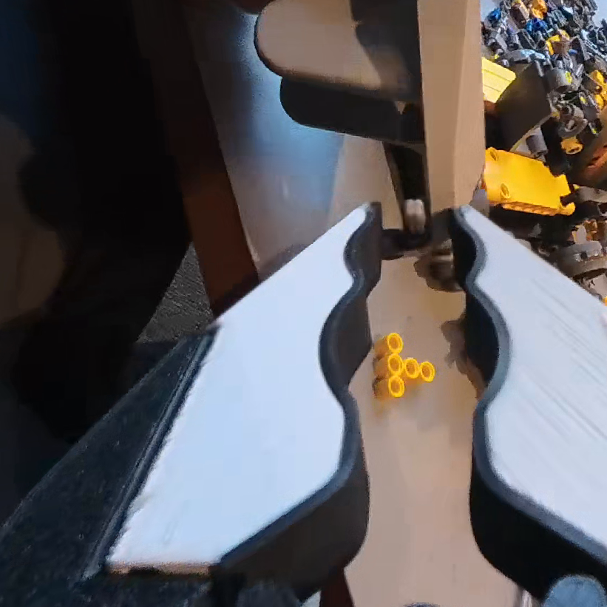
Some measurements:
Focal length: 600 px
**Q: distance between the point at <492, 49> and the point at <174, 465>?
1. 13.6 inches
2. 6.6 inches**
1. 13.6 inches

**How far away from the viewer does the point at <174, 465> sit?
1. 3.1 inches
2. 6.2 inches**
1. 3.1 inches

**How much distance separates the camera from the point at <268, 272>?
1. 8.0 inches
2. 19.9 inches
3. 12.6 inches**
1. 8.0 inches

